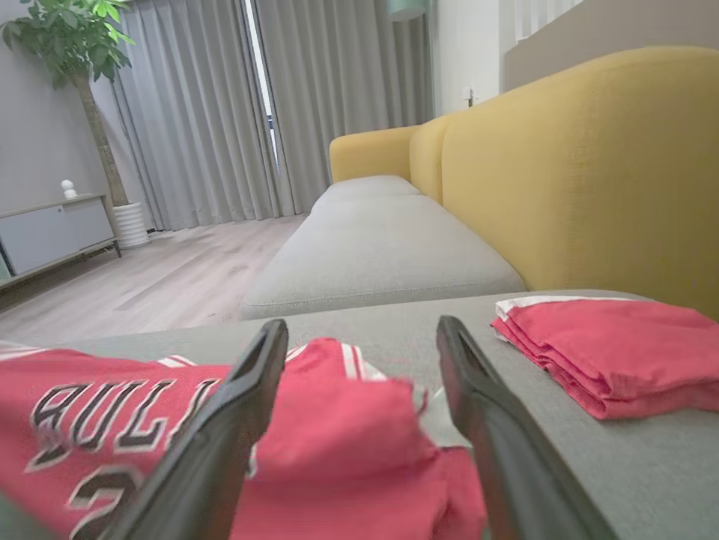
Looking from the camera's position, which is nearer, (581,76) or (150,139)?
(581,76)

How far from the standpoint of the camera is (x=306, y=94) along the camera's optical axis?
3558 mm

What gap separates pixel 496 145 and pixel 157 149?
12.373 feet

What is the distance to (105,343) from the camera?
492 millimetres

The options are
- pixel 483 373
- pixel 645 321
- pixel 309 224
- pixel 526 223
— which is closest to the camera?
pixel 483 373

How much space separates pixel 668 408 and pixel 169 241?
354.4 cm

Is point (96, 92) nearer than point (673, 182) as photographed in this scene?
No

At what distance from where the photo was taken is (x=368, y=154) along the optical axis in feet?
9.30

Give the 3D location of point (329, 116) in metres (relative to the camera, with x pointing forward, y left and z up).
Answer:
(3.612, 0.290, 1.447)

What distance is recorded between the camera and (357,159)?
9.390ft

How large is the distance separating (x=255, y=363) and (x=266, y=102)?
12.990 feet

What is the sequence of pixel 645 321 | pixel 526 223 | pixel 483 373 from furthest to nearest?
1. pixel 526 223
2. pixel 645 321
3. pixel 483 373

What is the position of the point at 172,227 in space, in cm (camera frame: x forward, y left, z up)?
(393.4, 198.6, 44.7)

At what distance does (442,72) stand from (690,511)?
10.869 feet

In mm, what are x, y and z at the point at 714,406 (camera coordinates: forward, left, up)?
(254, -261, -99)

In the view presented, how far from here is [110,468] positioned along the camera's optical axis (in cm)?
19.9

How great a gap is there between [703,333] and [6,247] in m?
2.79

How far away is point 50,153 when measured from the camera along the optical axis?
2.77 metres

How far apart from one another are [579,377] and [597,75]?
50.1 cm

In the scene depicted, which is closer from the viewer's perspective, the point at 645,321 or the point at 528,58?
the point at 645,321

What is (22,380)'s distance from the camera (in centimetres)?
24.4

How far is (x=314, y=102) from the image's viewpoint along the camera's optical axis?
140.77 inches

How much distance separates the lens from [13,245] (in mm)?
2010
